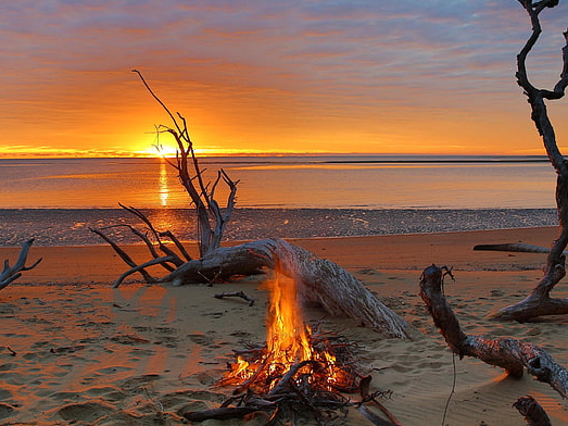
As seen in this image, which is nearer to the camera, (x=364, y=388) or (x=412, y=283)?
(x=364, y=388)

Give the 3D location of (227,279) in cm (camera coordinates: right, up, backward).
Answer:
(-86, -101, -839)

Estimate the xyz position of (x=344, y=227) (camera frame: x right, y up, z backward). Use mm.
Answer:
(1937, -473, -18026)

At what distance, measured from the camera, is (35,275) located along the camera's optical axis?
31.5ft

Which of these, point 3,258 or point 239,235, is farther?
point 239,235

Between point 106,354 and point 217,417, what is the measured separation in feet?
6.02

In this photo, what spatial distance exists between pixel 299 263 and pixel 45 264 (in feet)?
21.3

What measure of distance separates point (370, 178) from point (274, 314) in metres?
47.6

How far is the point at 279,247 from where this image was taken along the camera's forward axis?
708 cm

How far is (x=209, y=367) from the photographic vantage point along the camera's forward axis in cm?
463

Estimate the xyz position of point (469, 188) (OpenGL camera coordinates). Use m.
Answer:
(11.96, 1.57, -36.93)

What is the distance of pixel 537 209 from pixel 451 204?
341 cm

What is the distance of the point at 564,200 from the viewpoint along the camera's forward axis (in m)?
5.55

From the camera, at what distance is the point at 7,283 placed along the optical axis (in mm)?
6623

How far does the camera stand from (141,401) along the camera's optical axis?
148 inches

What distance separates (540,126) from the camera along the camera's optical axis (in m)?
5.57

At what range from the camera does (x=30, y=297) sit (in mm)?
7238

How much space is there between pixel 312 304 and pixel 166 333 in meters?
1.78

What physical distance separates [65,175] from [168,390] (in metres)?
66.2

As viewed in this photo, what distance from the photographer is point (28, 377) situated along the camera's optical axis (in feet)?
13.9

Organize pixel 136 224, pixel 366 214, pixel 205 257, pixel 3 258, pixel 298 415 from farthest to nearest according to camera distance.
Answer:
pixel 366 214 > pixel 136 224 > pixel 3 258 > pixel 205 257 > pixel 298 415

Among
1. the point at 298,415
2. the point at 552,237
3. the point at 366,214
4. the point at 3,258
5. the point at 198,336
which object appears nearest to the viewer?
the point at 298,415

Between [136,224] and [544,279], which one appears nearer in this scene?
[544,279]
